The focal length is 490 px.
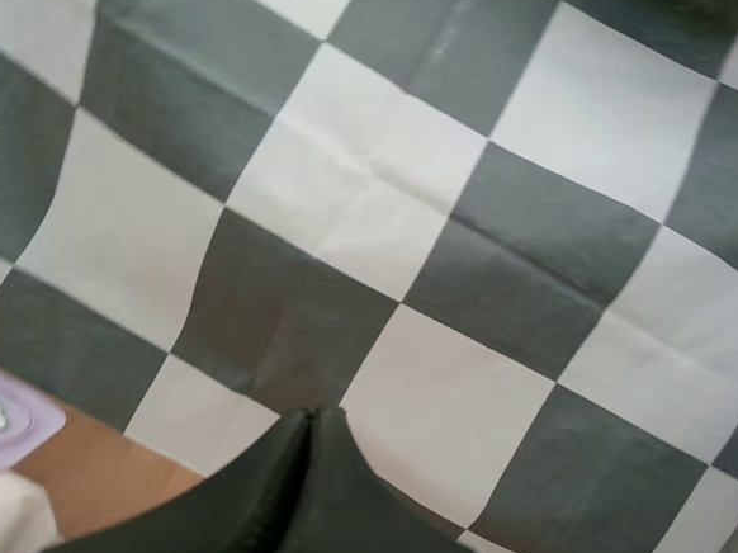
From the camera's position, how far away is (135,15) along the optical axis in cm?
38.6

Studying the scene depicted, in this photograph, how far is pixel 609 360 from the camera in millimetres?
420

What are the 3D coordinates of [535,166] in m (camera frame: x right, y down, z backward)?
(0.138, -0.090, -0.407)

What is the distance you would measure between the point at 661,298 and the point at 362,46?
1.071 feet

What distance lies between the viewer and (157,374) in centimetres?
44.7

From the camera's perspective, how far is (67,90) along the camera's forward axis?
1.330 ft

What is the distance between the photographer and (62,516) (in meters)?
0.329

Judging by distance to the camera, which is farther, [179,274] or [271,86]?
[179,274]

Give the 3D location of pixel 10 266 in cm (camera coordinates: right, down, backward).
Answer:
(-31.7, -0.8, -43.3)

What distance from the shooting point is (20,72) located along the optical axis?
0.407m

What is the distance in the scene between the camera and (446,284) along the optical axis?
39.9 centimetres

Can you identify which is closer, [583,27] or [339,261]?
[339,261]

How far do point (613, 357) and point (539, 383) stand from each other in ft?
0.222

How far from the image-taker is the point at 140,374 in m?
0.446

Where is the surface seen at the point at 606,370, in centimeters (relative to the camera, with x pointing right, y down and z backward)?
(20.6, 8.2, -42.1)

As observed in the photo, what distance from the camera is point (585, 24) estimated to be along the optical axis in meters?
0.433

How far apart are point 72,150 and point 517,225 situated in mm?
376

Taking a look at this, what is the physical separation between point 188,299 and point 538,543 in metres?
0.386

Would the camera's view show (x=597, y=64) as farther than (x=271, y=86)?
Yes

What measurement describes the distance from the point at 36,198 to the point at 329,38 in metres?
0.286

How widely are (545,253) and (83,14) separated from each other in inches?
16.35
